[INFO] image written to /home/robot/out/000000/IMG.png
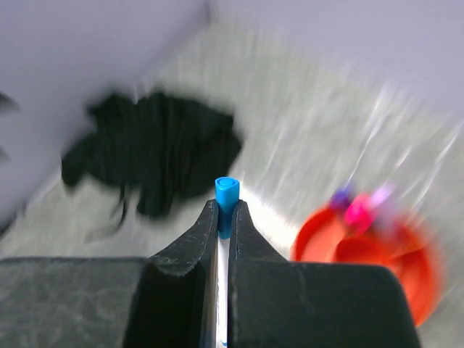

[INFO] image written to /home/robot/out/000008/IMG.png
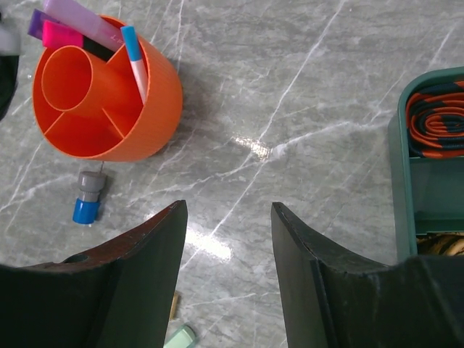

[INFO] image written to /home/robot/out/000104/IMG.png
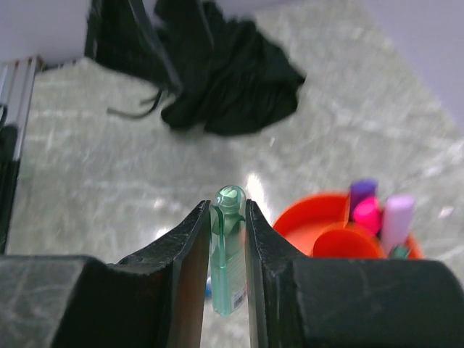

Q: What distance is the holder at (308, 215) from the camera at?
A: 33.1 centimetres from the camera.
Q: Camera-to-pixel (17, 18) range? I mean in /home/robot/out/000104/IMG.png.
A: It's about 56.5 centimetres away.
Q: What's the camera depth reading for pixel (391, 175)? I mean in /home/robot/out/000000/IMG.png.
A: It's about 41.7 centimetres away.
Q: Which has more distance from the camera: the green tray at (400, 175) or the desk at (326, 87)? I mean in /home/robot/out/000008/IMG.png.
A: The farther one is the desk.
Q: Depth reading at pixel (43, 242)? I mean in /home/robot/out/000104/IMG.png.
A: Somewhere near 41.9 centimetres.
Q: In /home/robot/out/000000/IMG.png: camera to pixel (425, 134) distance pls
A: I'd estimate 42.3 centimetres.
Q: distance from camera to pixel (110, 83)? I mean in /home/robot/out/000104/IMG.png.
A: 56.5 centimetres.
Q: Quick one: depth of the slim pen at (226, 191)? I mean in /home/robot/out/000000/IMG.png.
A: Estimated at 13.4 centimetres.
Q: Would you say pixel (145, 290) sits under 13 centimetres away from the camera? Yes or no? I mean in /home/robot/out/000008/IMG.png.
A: Yes.
